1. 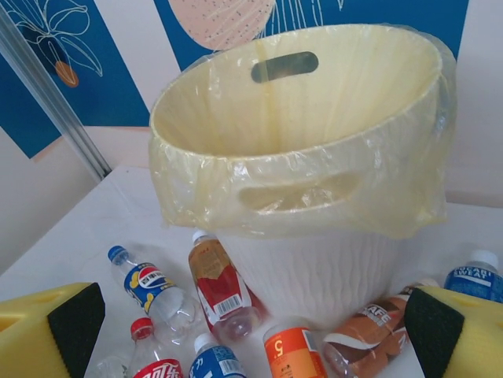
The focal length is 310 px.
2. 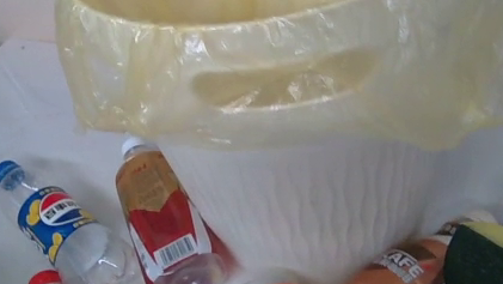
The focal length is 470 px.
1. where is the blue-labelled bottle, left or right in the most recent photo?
left
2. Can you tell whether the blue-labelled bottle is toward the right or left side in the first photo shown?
left
